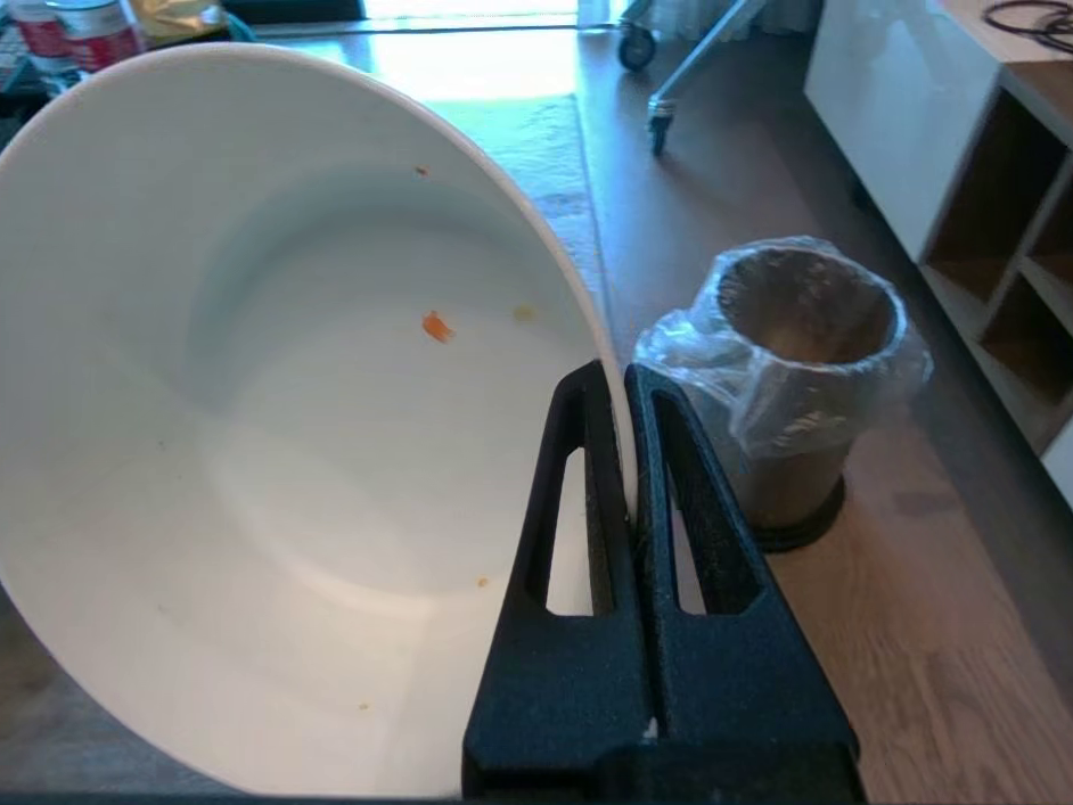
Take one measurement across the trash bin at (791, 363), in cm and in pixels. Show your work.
True size ≈ 24.4 cm
Edge pixels: (719, 256), (849, 448)
Size in the image = sqrt((849 - 719)^2 + (448 - 256)^2) = 232 px
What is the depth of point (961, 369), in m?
1.120
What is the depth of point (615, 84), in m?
1.818
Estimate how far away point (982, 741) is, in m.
0.758
